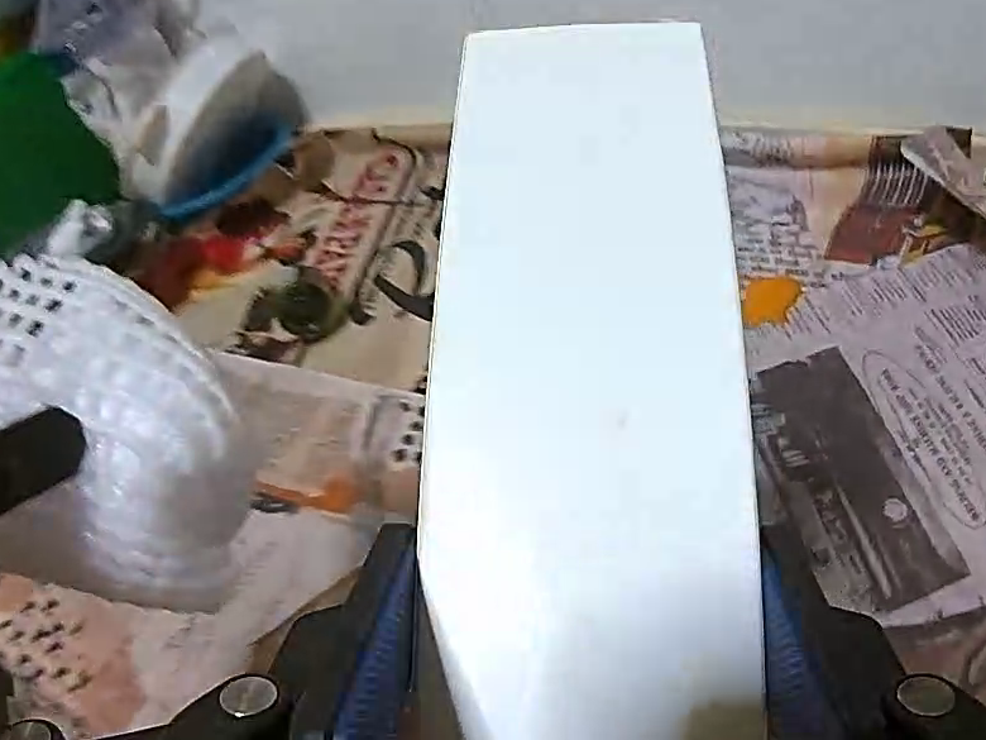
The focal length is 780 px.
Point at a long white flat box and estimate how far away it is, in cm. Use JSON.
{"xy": [585, 404], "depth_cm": 11.6}
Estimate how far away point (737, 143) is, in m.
0.579
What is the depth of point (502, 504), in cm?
11.0
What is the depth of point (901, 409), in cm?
39.6
